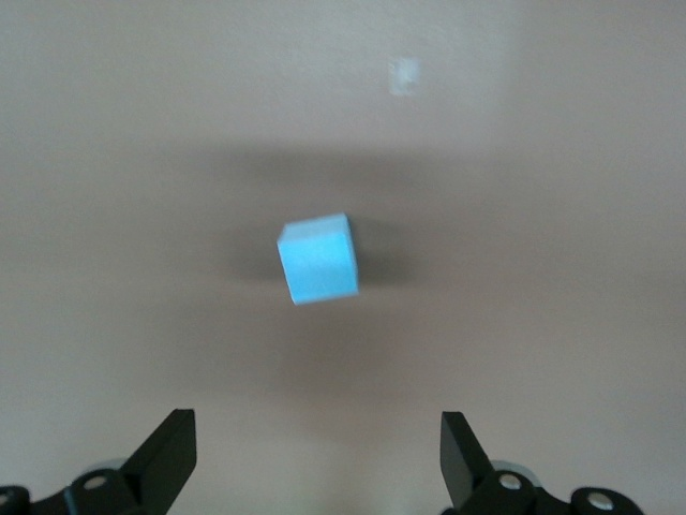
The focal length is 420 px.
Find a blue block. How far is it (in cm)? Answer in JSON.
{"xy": [318, 258], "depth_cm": 37.2}
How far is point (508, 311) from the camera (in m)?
0.458
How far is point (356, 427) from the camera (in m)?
0.523
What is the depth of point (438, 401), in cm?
50.6
